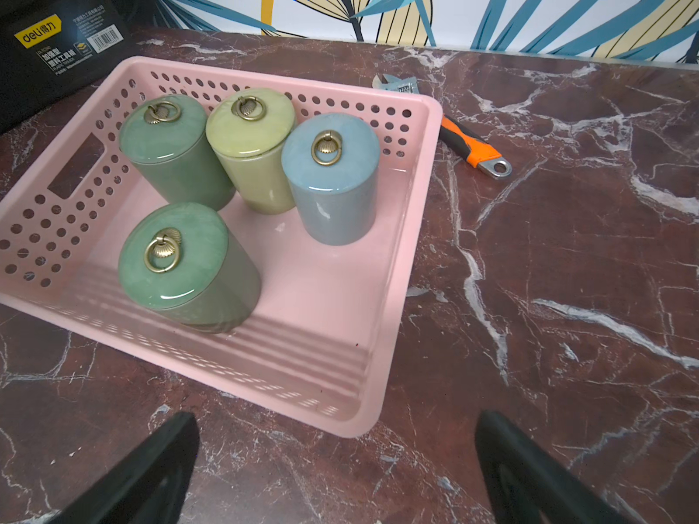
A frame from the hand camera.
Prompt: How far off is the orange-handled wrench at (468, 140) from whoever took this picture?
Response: Roughly 0.33m from the viewpoint.

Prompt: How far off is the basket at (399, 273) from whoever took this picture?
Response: Roughly 0.20m from the viewpoint.

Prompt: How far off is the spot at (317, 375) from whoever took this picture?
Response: Roughly 0.25m from the viewpoint.

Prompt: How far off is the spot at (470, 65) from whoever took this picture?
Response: Roughly 0.40m from the viewpoint.

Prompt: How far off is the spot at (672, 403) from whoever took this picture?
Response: Roughly 0.24m from the viewpoint.

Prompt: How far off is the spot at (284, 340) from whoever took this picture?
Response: Roughly 0.26m from the viewpoint.

